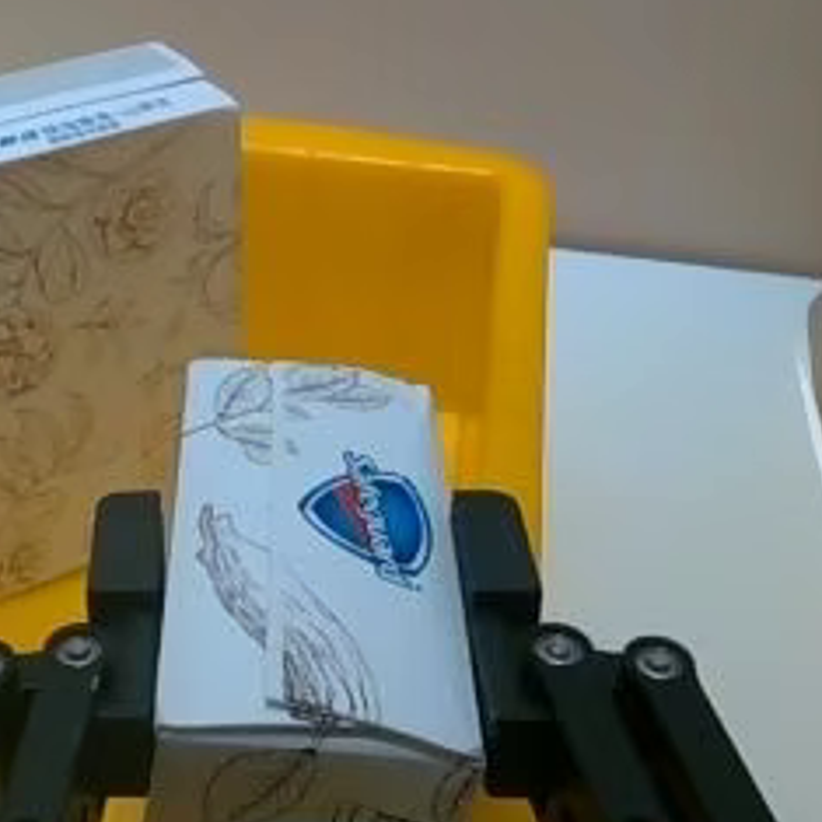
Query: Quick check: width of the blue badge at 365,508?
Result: 1.5 cm
